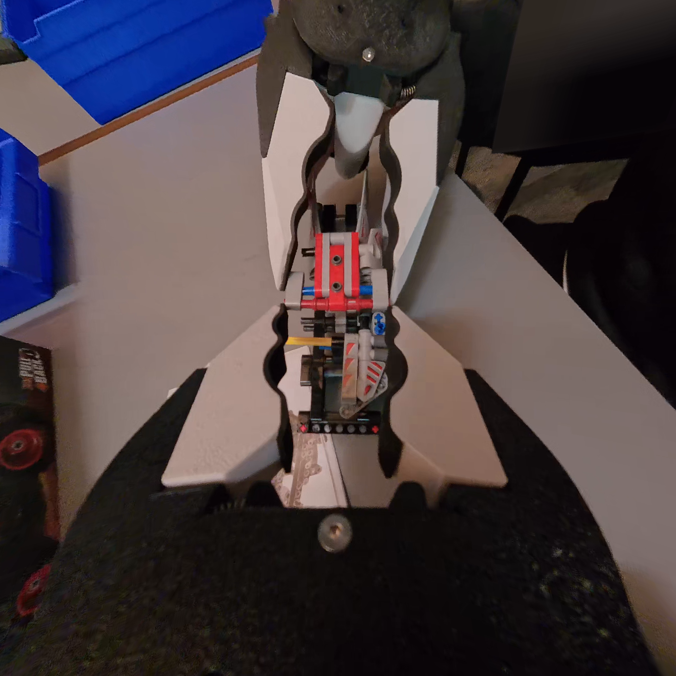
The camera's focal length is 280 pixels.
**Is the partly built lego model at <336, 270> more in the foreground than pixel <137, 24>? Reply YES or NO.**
YES

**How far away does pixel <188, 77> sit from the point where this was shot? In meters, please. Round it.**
I'd estimate 0.40 m.

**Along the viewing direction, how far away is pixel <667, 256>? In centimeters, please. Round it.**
Close to 21 cm.

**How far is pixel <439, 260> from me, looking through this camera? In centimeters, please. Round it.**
Its depth is about 25 cm.

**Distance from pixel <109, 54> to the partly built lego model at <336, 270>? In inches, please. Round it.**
Straight line: 18 in.

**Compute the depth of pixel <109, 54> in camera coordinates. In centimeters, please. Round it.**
It's roughly 34 cm from the lens.

